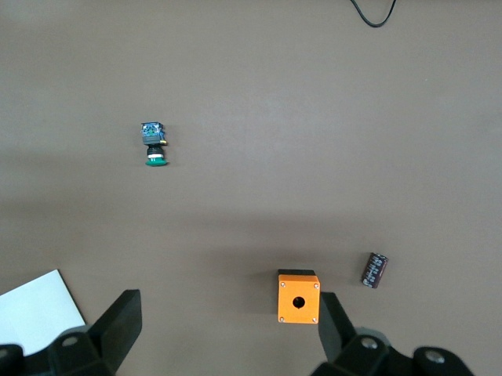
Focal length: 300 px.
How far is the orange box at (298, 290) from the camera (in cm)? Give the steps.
True size: about 9.5 cm
Edge pixels: (297, 323), (299, 270)
Size in pixels = sqrt((299 - 297)^2 + (323 - 270)^2) = 53 px
Distance = focal length * true size / size in pixels = 300 * 9.5 / 53 = 53.8 cm
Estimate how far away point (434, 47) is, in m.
0.551
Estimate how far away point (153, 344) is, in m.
0.628
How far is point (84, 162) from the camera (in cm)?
59.9
